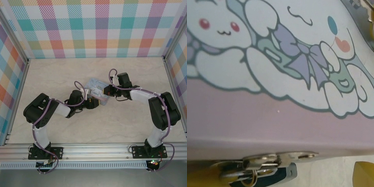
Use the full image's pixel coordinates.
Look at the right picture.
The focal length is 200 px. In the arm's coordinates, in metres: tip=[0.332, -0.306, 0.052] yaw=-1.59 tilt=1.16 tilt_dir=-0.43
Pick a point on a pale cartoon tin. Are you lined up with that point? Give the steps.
Pale cartoon tin: at (287, 101)
Where the gripper would land, going straight down: (295, 172)
Offset right in the picture ≈ -0.040 m
Offset up in the picture ≈ 0.005 m
Picture right, in the arm's axes = (cos(yaw), sin(yaw)) = (cos(-1.59), sin(-1.59)) = (-0.019, -1.000)
Picture up, in the arm's axes = (-sin(yaw), cos(yaw)) = (1.000, -0.019)
Move = offset right × picture right + offset up × picture up = -0.040 × (-0.019, -1.000) + 0.005 × (1.000, -0.019) = (0.006, 0.040) m
New position = tip + move = (0.332, -0.306) + (0.006, 0.040) = (0.338, -0.266) m
Length of the move = √(0.006² + 0.040²) = 0.040 m
Lined up (within 0.02 m)? 0.040 ≥ 0.02, so no
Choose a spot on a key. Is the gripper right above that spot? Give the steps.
Key: at (360, 1)
Where the gripper would land, going straight down: (295, 172)
Offset right in the picture ≈ -0.008 m, after correcting for the viewing angle (in raw pixels, the point is right of the landing spot)
Offset up in the picture ≈ 0.063 m
Picture right, in the arm's axes = (cos(yaw), sin(yaw)) = (cos(-1.59), sin(-1.59)) = (-0.019, -1.000)
Picture up, in the arm's axes = (-sin(yaw), cos(yaw)) = (1.000, -0.019)
Move = offset right × picture right + offset up × picture up = -0.008 × (-0.019, -1.000) + 0.063 × (1.000, -0.019) = (0.063, 0.007) m
New position = tip + move = (0.332, -0.306) + (0.063, 0.007) = (0.395, -0.299) m
Length of the move = √(0.063² + 0.007²) = 0.063 m
Lined up (within 0.02 m)? 0.063 ≥ 0.02, so no
